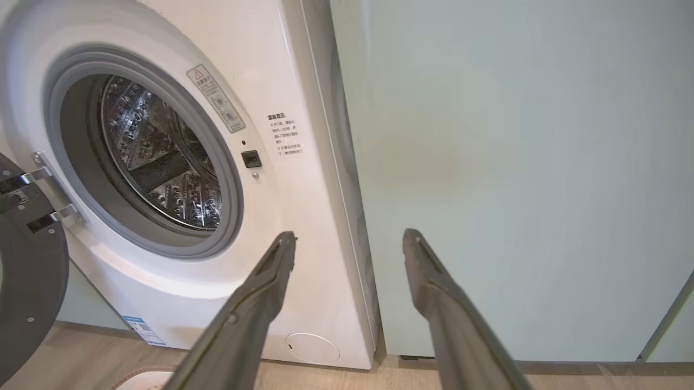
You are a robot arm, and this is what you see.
1. Camera distance of pixel (574, 62) (metres)?
0.228 metres
2. Judging by depth only, is pixel (334, 41) nearer to the viewer than pixel (383, 233)? (yes/no)
Yes
3. What's the range from the camera to pixel (603, 233) (metres)?
0.305 metres
4. Looking at this photo, what's the depth of pixel (230, 130) (metres)?
0.328 metres
